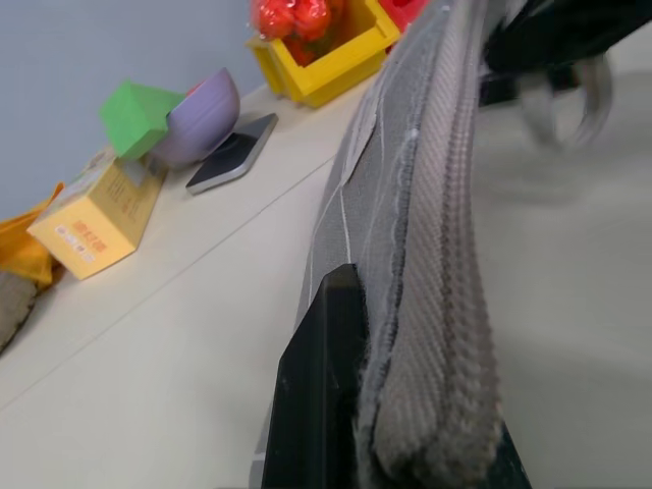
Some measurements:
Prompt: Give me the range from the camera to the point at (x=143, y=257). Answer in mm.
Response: 347

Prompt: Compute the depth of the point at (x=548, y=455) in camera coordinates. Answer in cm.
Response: 9.9

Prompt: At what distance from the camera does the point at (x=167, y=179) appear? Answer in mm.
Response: 489

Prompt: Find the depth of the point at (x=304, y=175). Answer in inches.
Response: 12.5

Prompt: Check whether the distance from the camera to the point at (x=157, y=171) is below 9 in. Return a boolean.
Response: False

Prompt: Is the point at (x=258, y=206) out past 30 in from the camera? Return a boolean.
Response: False

